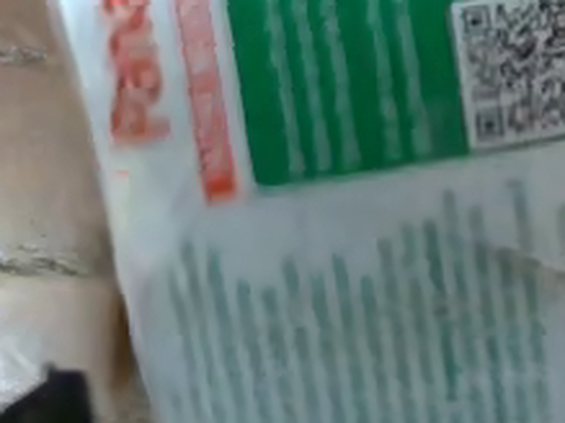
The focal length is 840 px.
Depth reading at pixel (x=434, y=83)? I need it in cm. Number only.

7.6

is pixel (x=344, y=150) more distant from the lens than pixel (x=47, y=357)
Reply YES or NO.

NO

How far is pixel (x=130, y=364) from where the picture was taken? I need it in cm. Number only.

10.6

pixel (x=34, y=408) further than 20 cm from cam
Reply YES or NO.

NO

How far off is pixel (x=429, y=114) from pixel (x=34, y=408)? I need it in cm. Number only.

4.8

